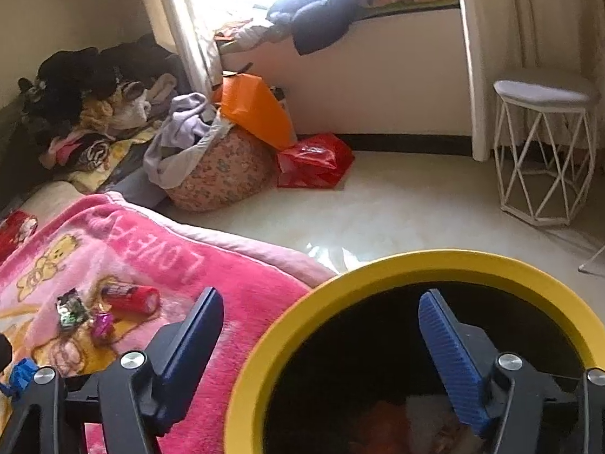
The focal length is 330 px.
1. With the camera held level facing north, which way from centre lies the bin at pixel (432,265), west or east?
east
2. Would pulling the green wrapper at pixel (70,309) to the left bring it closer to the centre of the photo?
no
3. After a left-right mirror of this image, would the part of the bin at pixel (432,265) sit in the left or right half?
left
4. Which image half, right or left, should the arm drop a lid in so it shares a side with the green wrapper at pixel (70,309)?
left
